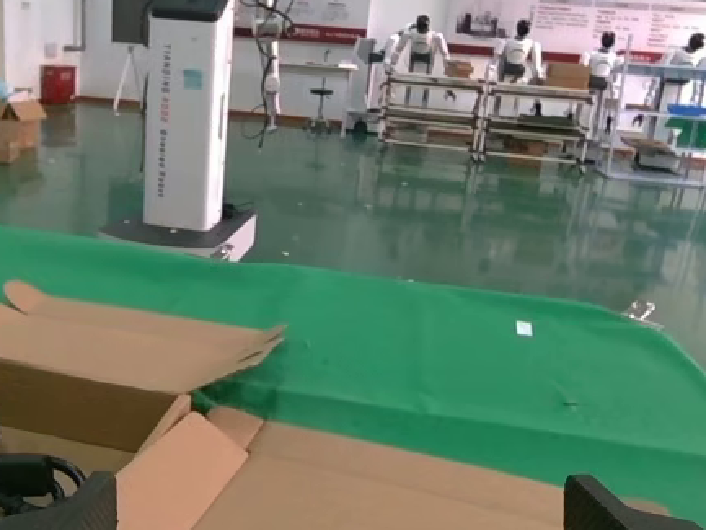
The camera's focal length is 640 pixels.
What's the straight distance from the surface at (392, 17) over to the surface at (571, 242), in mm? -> 3538 mm
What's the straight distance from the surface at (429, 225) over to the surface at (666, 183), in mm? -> 2875 mm
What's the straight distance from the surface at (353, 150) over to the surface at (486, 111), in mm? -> 1300 mm
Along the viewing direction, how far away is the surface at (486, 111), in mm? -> 6013 mm
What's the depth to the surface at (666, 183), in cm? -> 577.0 cm
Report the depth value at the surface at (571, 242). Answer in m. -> 3.980 m
